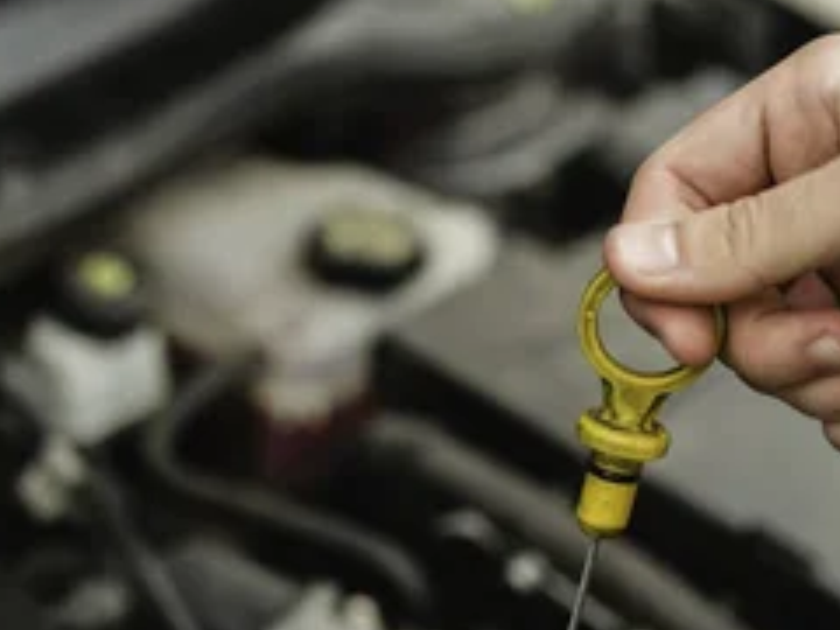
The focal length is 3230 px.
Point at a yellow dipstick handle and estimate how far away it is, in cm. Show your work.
Location: (621, 421)
Edge pixels: (607, 537), (610, 274)
Size in the image = √((610 − 607)² + (537 − 274)²) = 263 px
Real size ≈ 6.2 cm
Depth = focal length × real size / size in the image = 3230 × 6.2 / 263 = 76.1 cm
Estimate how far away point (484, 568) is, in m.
1.081
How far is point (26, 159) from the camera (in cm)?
111.3
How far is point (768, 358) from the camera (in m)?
0.845
